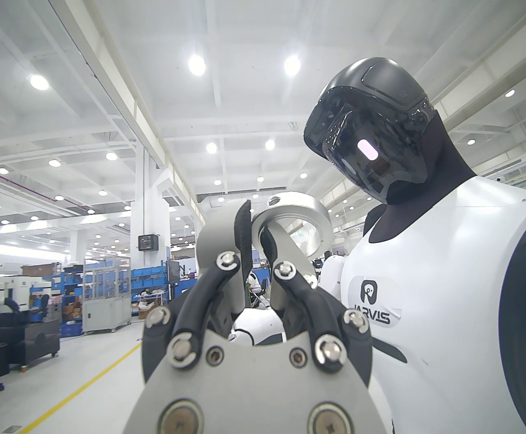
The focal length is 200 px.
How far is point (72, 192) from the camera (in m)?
6.633
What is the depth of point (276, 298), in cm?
9.0
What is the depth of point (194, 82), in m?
4.756
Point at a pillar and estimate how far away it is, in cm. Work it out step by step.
Pixel: (150, 210)
Edge pixels: (131, 206), (169, 207)
Size in pixels = √((169 − 131)² + (207 − 206)²) = 38 px
True size ≈ 126.3 cm
Distance from the camera = focal length × true size ÷ size in pixels = 200 × 126.3 ÷ 38 = 664.7 cm
